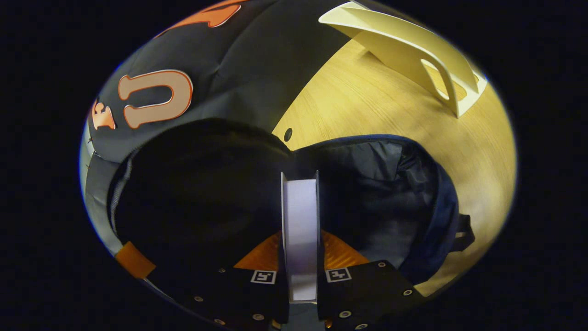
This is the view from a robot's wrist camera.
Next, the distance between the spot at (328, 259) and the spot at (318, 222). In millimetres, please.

Approximately 50 millimeters.

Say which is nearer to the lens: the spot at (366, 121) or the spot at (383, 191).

That would be the spot at (383, 191).

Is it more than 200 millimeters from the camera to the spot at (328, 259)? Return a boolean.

False

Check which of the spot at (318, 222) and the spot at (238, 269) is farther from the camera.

The spot at (318, 222) sits farther back.

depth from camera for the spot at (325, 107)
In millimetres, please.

Close to 345 millimeters.

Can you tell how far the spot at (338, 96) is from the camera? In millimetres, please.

Its depth is about 309 millimeters.

